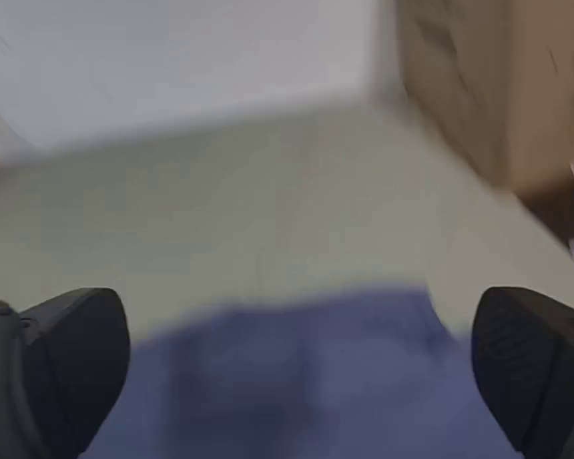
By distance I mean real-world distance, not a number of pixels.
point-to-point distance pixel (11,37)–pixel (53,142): 391 millimetres
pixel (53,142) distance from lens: 1137 millimetres
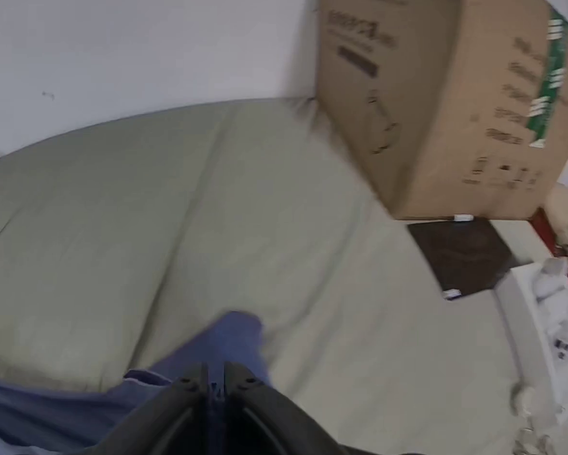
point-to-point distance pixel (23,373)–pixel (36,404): 81 millimetres
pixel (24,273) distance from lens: 345 millimetres
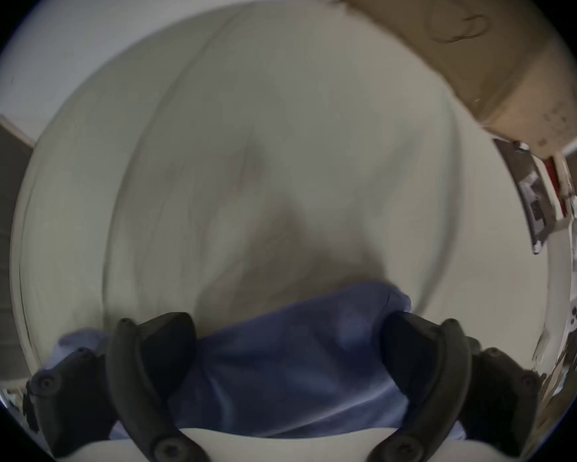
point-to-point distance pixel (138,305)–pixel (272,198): 100 millimetres
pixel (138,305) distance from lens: 81 millimetres
